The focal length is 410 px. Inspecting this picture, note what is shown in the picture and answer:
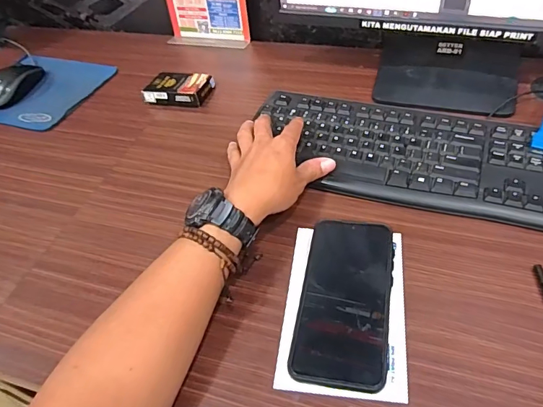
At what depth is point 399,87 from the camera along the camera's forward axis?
0.573 m

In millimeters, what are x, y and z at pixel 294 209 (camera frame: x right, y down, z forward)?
(27, 7, 465)

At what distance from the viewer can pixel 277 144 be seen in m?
0.433

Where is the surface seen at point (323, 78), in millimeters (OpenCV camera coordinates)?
(82, -194, 632)

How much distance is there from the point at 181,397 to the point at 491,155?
1.315 feet

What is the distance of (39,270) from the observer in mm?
454

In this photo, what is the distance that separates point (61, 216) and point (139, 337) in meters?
0.255

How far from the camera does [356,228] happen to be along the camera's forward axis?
0.417 m

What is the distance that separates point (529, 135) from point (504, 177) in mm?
75

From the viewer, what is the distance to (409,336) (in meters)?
0.353

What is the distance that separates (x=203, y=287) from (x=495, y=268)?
0.890 ft

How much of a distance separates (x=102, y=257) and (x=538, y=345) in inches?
16.88

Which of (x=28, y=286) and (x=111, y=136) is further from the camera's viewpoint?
(x=111, y=136)

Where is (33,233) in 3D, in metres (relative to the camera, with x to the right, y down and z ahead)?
(-0.272, 0.034, 0.495)

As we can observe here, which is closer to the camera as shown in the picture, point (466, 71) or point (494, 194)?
point (494, 194)

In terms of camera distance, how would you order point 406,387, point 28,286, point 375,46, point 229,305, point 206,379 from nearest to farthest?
point 406,387
point 206,379
point 229,305
point 28,286
point 375,46

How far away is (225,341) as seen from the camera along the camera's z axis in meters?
0.377

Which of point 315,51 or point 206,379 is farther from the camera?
point 315,51

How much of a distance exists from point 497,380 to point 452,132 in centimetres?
28.2

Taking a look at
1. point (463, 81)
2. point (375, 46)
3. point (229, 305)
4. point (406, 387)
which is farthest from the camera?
point (375, 46)

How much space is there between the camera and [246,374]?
355mm

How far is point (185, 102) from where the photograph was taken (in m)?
0.615

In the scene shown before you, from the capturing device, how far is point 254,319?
386 millimetres
